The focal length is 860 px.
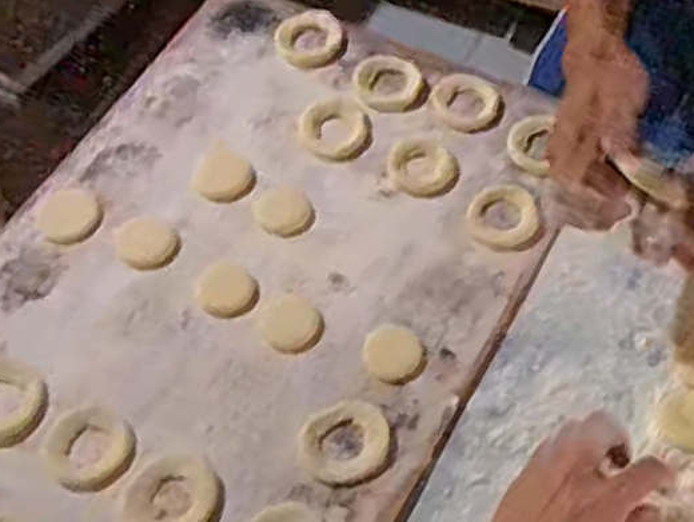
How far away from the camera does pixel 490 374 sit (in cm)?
66.3

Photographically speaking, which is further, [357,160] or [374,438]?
[357,160]

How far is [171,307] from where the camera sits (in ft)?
2.384

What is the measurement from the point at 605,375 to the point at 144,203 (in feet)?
1.391

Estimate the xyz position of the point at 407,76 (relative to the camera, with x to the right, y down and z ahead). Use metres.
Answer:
(0.060, -0.174, 0.828)

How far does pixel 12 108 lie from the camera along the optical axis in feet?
6.970

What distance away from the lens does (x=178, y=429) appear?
0.667 m

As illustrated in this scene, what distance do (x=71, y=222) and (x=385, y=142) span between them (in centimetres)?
28.1

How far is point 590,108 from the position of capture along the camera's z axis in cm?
54.2

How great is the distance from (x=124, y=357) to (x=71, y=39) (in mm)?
1470

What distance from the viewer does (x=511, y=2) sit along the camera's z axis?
1990 millimetres

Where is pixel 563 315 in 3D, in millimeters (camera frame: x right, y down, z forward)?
(178, 45, 682)

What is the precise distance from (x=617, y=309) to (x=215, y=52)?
464 mm

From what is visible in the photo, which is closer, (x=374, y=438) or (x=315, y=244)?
(x=374, y=438)

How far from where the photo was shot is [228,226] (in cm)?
76.5

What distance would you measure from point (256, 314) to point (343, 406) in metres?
0.106

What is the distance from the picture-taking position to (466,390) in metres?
0.656

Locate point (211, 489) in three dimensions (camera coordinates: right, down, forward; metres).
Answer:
(-0.097, 0.168, 0.638)

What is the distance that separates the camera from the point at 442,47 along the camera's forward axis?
2.122m

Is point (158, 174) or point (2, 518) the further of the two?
point (158, 174)

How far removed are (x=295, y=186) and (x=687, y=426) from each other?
0.395 meters
